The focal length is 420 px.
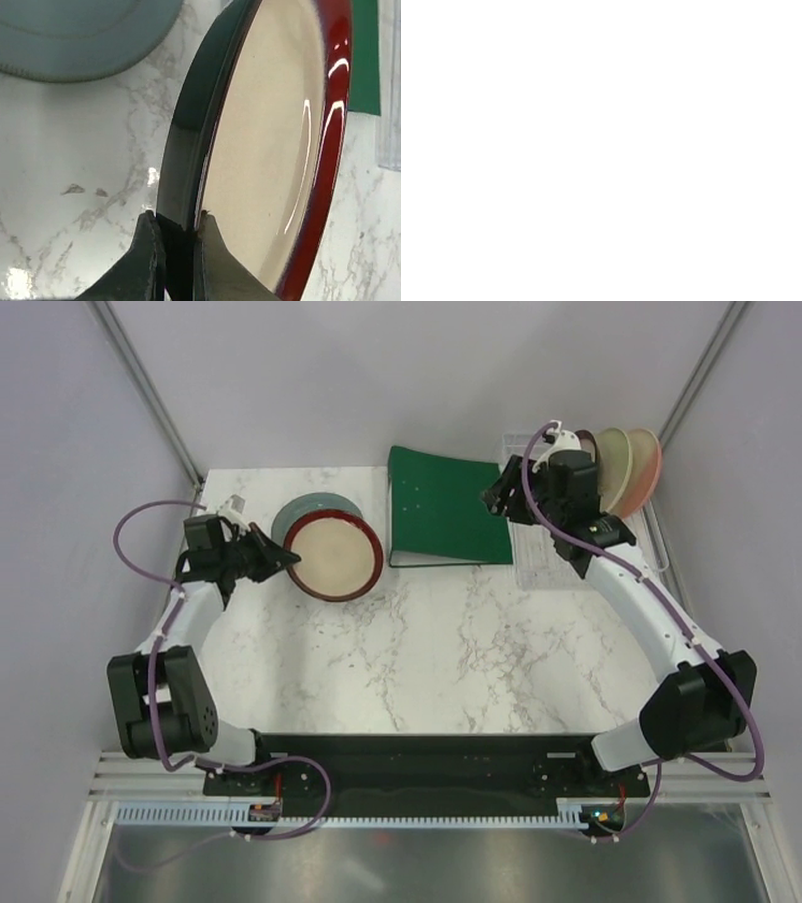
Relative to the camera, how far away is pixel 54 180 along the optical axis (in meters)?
0.263

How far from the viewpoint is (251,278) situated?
0.288 feet

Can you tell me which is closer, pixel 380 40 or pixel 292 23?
pixel 292 23

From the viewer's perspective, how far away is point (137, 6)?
0.960ft

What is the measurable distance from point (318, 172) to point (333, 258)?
0.257 m

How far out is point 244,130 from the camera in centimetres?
18.8

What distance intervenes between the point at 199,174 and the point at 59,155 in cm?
17.8

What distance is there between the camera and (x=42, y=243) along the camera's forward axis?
257mm

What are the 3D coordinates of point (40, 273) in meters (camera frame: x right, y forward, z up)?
(-0.100, 0.255, -0.077)

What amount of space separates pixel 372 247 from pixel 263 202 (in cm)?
40.7

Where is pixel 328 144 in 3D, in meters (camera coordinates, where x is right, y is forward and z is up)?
(0.084, 0.280, 0.004)

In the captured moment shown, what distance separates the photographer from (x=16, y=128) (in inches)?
9.71

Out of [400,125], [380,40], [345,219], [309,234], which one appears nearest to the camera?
[309,234]

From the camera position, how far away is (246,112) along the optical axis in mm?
187

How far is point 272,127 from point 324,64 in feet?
0.197

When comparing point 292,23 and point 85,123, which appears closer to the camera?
point 292,23

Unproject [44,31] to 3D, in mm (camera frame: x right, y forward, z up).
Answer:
(-94, 255, 72)

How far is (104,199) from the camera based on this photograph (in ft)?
0.943

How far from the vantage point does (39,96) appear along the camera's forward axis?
25.6 cm

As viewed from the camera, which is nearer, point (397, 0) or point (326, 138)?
point (326, 138)

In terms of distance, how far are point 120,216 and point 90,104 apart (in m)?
0.081

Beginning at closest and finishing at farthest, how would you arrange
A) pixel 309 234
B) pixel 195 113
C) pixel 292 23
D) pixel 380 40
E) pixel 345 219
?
pixel 195 113 < pixel 292 23 < pixel 309 234 < pixel 345 219 < pixel 380 40

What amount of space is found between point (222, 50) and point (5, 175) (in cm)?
17.7
